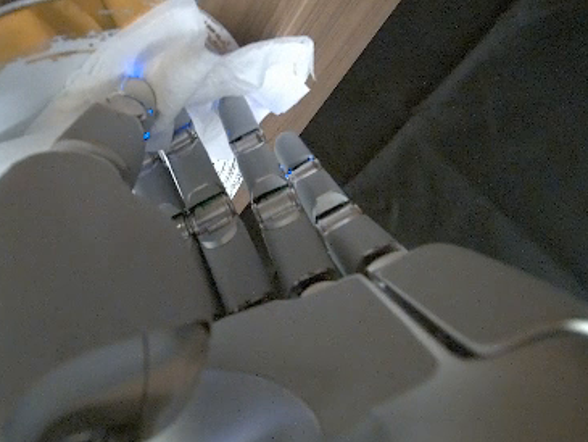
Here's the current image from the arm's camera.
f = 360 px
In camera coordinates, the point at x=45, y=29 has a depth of 7.4 cm.
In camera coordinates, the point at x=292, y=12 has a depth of 16.1 cm.
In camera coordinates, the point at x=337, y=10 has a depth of 19.6 cm.
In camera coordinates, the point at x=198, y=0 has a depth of 11.0 cm.
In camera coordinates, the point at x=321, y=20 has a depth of 18.8 cm.
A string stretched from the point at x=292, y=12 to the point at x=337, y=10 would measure 4.5 cm.
